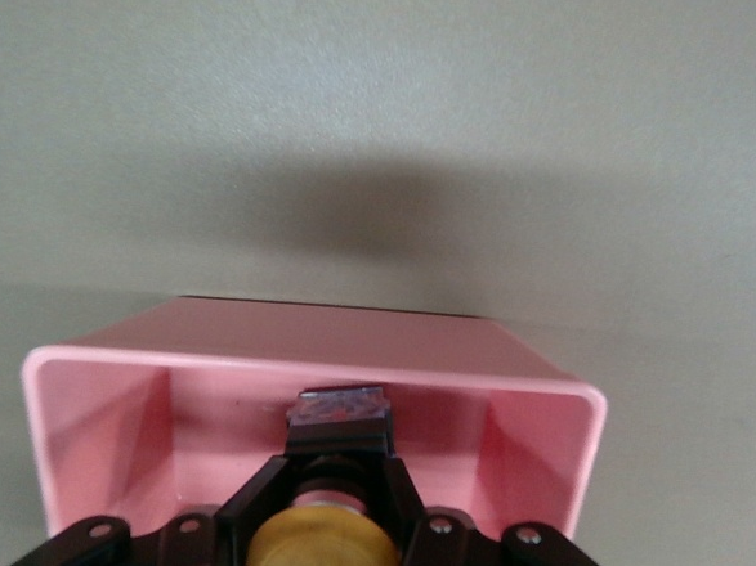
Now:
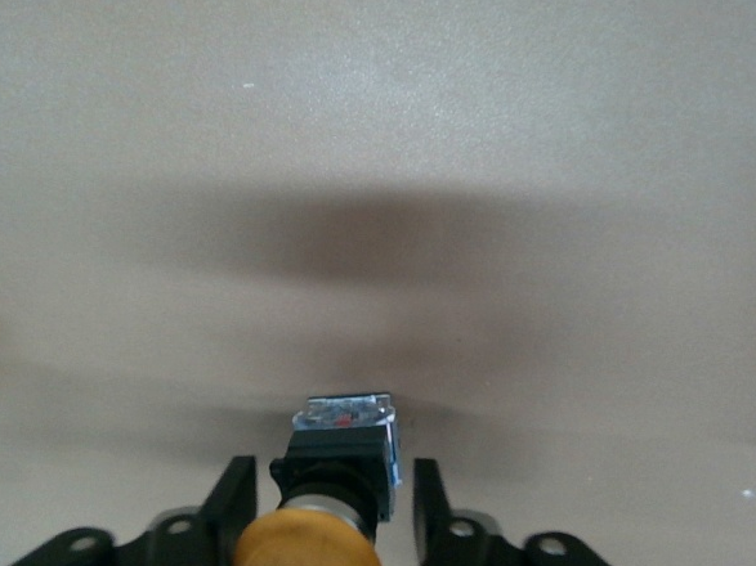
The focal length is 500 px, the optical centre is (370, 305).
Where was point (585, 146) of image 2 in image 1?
out of view
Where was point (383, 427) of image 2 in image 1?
moved
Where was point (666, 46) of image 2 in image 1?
out of view
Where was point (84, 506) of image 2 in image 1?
out of view
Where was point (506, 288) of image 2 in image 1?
out of view
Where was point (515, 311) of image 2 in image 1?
out of view
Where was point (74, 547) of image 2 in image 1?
on the gripper
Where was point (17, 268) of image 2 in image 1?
out of view
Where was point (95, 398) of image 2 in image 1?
out of view
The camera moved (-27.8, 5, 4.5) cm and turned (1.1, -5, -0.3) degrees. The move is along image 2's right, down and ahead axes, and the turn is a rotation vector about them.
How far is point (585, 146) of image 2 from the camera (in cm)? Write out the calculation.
In image 1: out of view, so can't triangulate
Depth ≈ 16.0 cm
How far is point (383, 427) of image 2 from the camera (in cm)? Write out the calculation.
In image 1: it moved, so can't triangulate
Depth ≈ 16.4 cm
